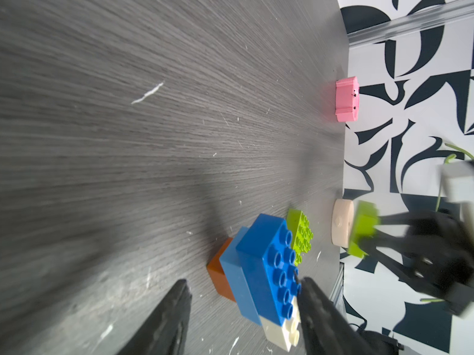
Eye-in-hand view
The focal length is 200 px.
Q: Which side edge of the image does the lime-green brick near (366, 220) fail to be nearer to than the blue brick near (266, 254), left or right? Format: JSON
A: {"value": "left"}
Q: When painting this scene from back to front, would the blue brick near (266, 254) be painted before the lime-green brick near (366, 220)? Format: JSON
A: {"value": "no"}
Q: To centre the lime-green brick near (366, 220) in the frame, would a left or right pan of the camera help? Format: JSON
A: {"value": "right"}
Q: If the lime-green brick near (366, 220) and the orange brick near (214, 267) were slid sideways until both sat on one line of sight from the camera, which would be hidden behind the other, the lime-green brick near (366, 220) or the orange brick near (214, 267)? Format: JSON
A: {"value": "the lime-green brick"}
